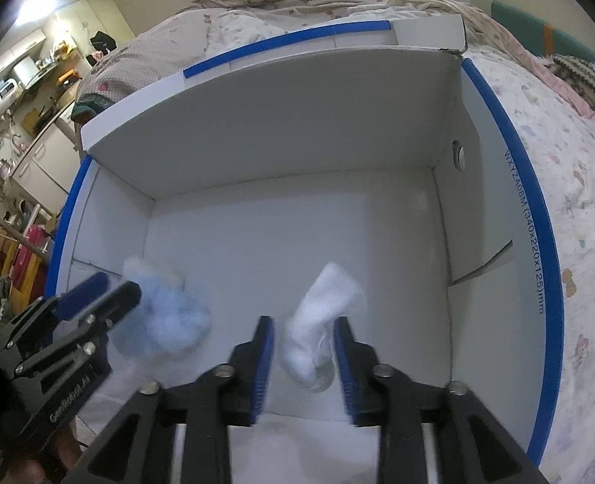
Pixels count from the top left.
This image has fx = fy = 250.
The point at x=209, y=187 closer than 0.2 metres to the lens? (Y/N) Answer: N
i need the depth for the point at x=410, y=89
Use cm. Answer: 12.8 centimetres
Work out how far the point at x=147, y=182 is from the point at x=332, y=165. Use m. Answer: 0.206 metres
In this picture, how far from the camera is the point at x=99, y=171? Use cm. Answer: 19.8 centimetres
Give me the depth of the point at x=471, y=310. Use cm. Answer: 12.5 centimetres
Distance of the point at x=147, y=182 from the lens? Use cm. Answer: 24.6 centimetres
